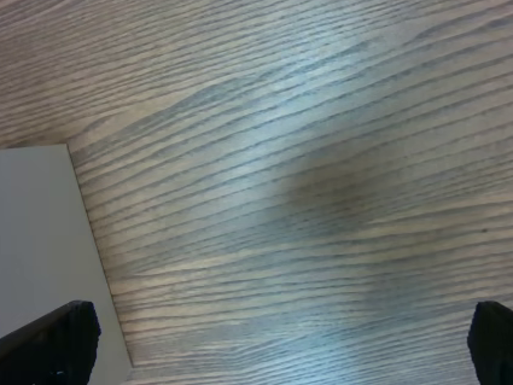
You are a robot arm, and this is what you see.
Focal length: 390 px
1. The box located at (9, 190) on the left side of the tool? Return JSON.
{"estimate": true}
2. what's the forward distance to the box from the fingertips along the gripper's pointing direction
(Unit: cm) Return JSON.
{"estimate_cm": 13.1}
